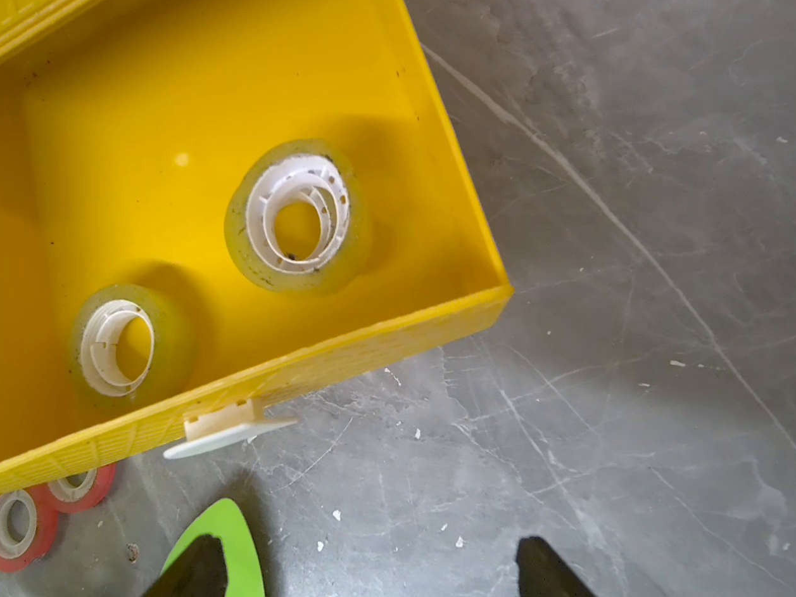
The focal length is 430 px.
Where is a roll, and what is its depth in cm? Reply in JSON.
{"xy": [299, 172], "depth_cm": 15.2}
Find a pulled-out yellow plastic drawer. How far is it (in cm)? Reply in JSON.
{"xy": [63, 177], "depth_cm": 20.2}
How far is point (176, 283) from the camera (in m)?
0.181
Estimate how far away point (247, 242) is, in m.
0.152
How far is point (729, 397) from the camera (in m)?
0.195
